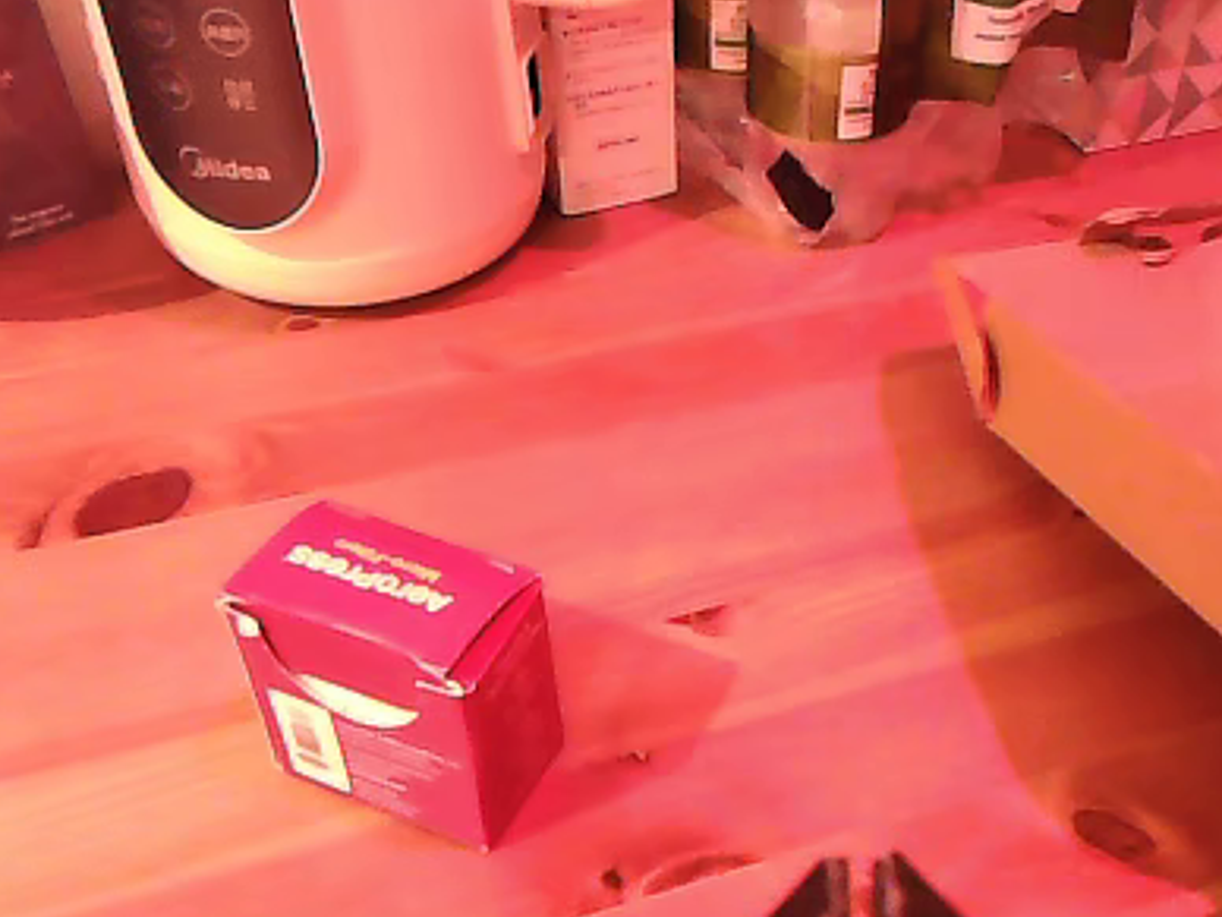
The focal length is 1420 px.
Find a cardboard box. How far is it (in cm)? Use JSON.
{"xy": [398, 660], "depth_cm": 32.6}
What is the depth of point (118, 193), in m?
0.591
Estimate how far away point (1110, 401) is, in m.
0.378
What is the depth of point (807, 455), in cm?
49.1
